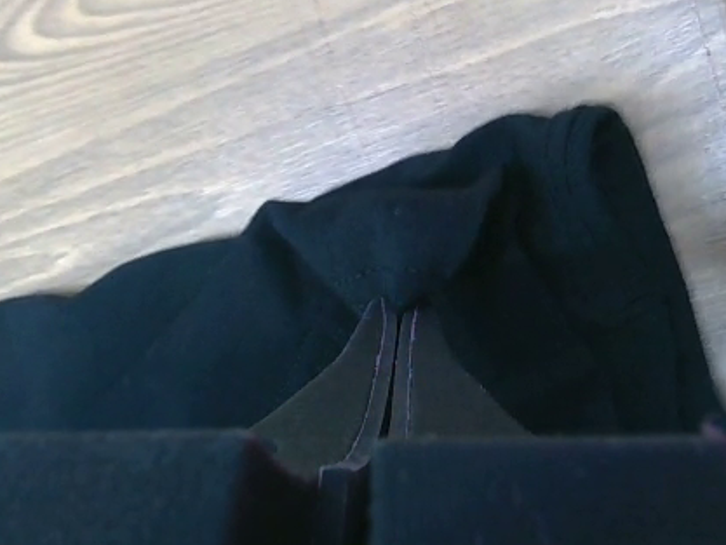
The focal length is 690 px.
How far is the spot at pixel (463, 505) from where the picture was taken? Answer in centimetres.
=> Estimated at 3.2 cm.
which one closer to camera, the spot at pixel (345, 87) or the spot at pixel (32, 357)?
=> The spot at pixel (345, 87).
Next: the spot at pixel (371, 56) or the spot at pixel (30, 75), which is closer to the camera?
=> It's the spot at pixel (371, 56).
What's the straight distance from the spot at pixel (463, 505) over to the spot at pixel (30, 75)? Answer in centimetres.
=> 24.9 cm
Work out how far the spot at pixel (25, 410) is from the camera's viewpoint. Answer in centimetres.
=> 24.9 cm or so.
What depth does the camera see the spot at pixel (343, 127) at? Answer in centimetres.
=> It's 19.5 cm away.
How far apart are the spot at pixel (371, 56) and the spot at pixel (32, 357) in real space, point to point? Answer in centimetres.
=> Roughly 15.4 cm.
